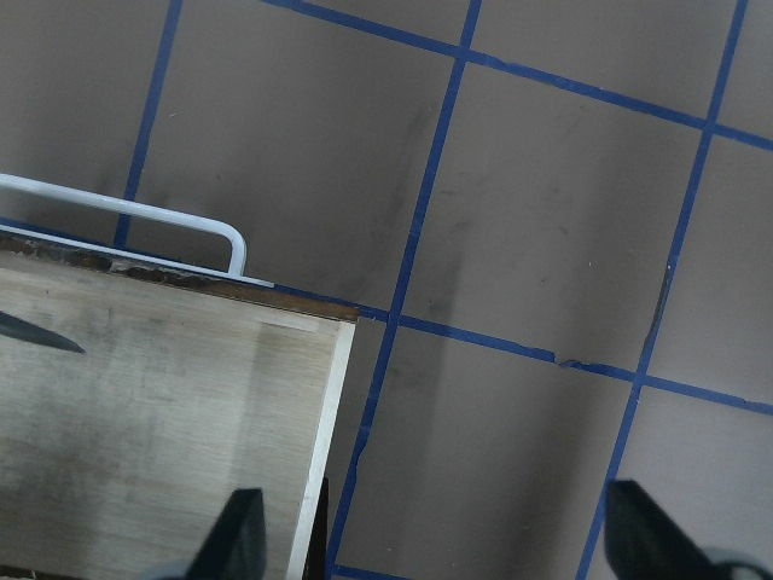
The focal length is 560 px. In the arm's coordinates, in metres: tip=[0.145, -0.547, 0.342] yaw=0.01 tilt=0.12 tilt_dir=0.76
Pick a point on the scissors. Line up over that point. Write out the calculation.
Scissors: at (15, 326)
Spot straight below the gripper: (373, 349)
Gap right in the image ≈ -0.238 m
Gap up in the image ≈ 0.036 m
Image right, in the arm's axes = (cos(yaw), sin(yaw)) = (cos(0.01), sin(0.01)) = (1.000, 0.010)
Image up, in the arm's axes = (-sin(yaw), cos(yaw)) = (-0.010, 1.000)
Move = gap right × image right + gap up × image up = -0.238 × (1.000, 0.010) + 0.036 × (-0.010, 1.000) = (-0.238, 0.034) m
Goal = tip + move = (0.145, -0.547) + (-0.238, 0.034) = (-0.093, -0.513) m
Distance to move = √((-0.238)² + 0.034²) = 0.240 m
Lined up before moving (within 0.02 m)? 0.240 ≥ 0.02, so no
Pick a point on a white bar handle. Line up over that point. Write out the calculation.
White bar handle: at (39, 187)
Spot straight below the gripper: (373, 349)
Gap right in the image ≈ -0.203 m
Gap up in the image ≈ 0.121 m
Image right, in the arm's axes = (cos(yaw), sin(yaw)) = (cos(0.01), sin(0.01)) = (1.000, 0.010)
Image up, in the arm's axes = (-sin(yaw), cos(yaw)) = (-0.010, 1.000)
Move = gap right × image right + gap up × image up = -0.203 × (1.000, 0.010) + 0.121 × (-0.010, 1.000) = (-0.204, 0.119) m
Goal = tip + move = (0.145, -0.547) + (-0.204, 0.119) = (-0.059, -0.428) m
Distance to move = √((-0.204)² + 0.119²) = 0.236 m
Lined up before moving (within 0.02 m)? 0.236 ≥ 0.02, so no
